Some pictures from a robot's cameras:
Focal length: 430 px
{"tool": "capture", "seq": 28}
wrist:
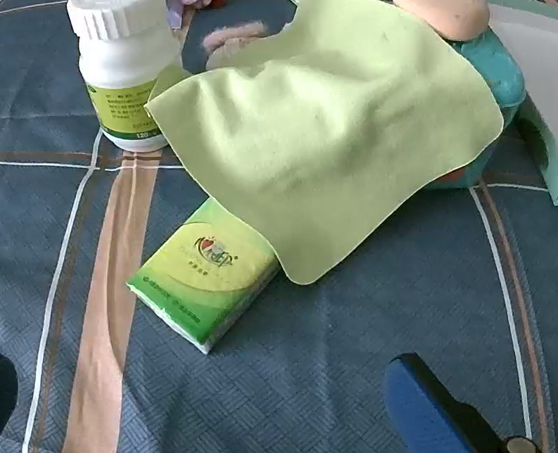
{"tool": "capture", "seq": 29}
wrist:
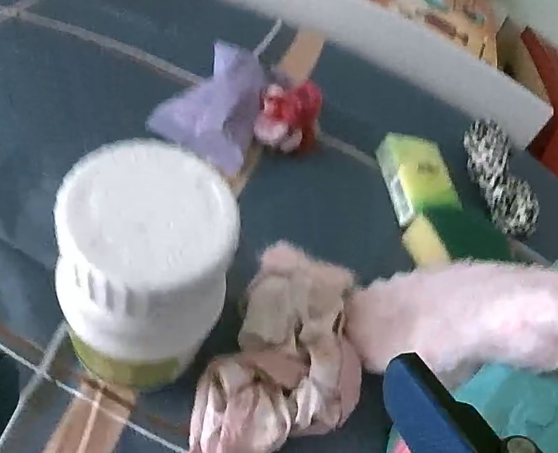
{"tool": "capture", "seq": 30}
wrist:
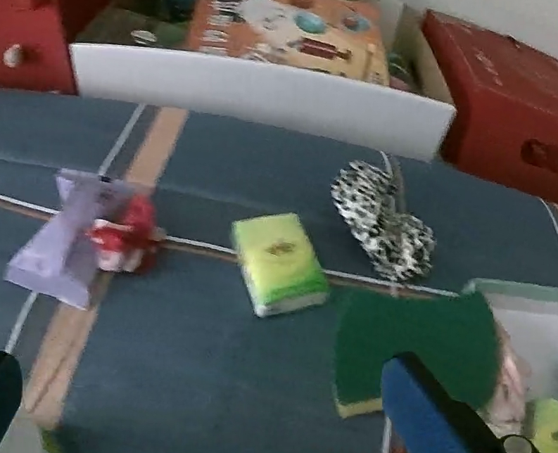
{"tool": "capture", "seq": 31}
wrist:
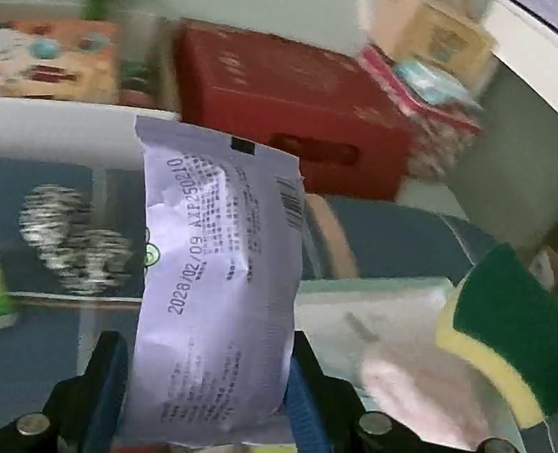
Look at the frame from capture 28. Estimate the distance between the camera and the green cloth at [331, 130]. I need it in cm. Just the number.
19.1

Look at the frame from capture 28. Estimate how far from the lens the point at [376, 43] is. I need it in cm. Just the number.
19.0

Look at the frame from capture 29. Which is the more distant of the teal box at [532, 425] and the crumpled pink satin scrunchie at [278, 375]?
crumpled pink satin scrunchie

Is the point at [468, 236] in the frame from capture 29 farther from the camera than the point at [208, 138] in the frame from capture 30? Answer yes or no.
No

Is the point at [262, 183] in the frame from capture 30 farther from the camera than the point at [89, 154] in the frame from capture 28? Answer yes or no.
Yes

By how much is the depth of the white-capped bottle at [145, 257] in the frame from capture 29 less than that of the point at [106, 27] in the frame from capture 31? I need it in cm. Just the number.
39.2

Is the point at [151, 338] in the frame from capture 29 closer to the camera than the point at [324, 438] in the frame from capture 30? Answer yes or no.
Yes

